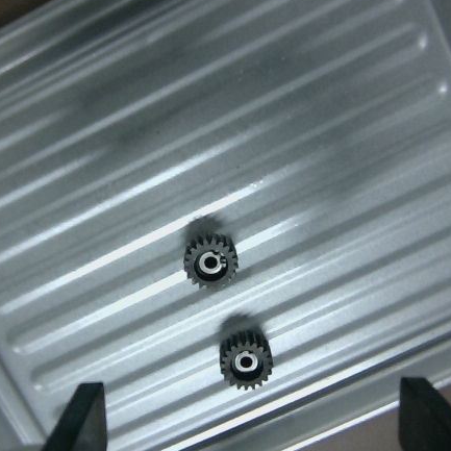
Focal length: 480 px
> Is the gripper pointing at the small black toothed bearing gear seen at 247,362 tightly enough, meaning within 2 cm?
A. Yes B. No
A. Yes
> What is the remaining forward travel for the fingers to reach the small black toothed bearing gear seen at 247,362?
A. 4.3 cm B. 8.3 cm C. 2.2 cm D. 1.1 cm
A. 4.3 cm
